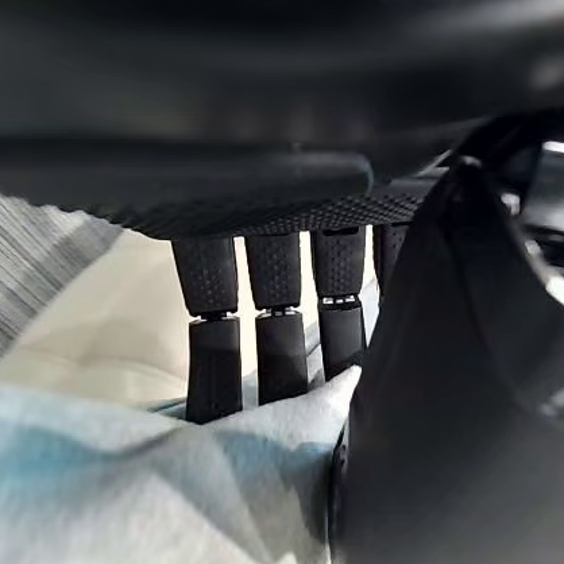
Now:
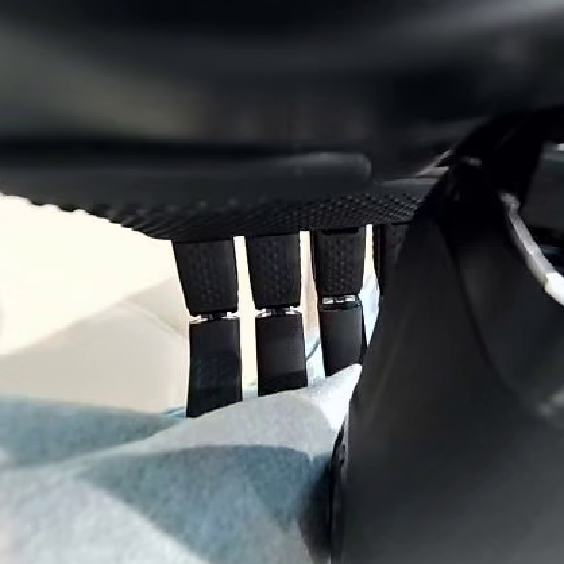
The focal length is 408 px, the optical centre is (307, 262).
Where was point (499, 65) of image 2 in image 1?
on the gripper
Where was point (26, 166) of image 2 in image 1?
on the gripper
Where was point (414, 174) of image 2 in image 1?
on the gripper
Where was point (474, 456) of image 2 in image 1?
on the gripper
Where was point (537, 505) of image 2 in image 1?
on the gripper
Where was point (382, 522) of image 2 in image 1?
on the gripper
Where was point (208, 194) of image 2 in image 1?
on the gripper
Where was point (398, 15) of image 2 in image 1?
on the gripper
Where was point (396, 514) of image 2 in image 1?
on the gripper
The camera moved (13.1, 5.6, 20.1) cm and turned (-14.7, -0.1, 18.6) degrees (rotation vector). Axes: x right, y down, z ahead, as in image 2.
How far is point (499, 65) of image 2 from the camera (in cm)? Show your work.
Same point in image 1: it moves with the camera, so can't triangulate
Estimated depth ≈ 5.1 cm
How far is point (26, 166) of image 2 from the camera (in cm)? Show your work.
Same point in image 1: it moves with the camera, so can't triangulate
Estimated depth ≈ 6.2 cm
